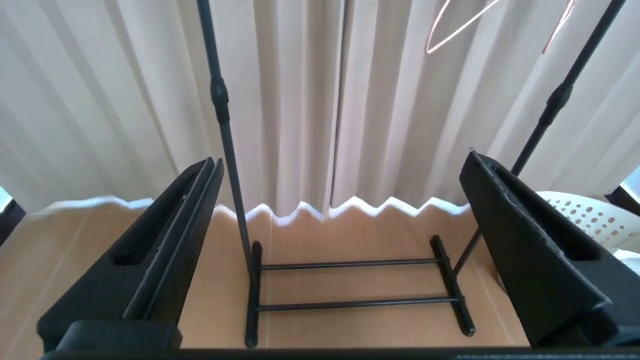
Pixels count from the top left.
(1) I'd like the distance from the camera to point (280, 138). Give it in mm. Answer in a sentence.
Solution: Point (280, 138) appears at a camera distance of 1180 mm.
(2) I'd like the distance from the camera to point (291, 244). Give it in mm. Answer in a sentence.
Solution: Point (291, 244) appears at a camera distance of 1386 mm.
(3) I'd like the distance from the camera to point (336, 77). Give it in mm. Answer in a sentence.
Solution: Point (336, 77) appears at a camera distance of 1013 mm.
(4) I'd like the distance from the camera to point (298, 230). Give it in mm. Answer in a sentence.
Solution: Point (298, 230) appears at a camera distance of 1444 mm.
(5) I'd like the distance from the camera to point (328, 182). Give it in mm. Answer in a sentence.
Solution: Point (328, 182) appears at a camera distance of 1329 mm.
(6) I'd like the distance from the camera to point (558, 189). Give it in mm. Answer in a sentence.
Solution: Point (558, 189) appears at a camera distance of 1552 mm.
